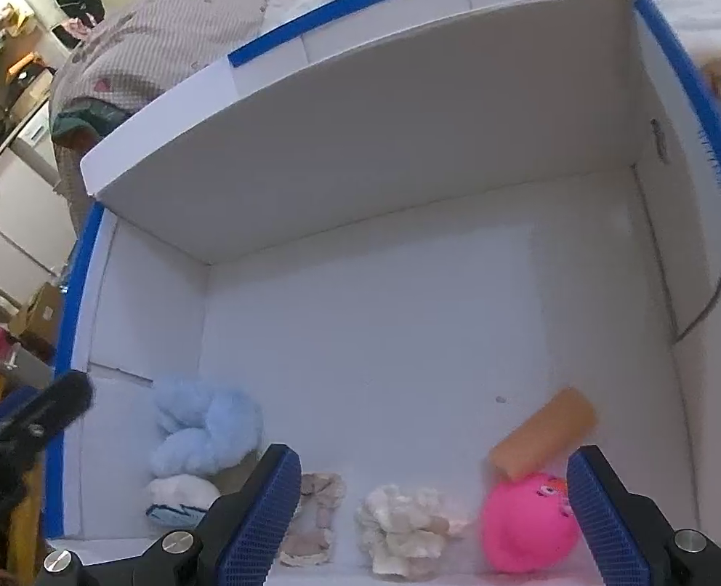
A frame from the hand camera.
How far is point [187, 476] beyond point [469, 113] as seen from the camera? 42mm
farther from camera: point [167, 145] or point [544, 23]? Point [167, 145]
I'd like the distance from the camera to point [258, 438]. 270mm
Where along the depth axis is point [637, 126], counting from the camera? 186mm
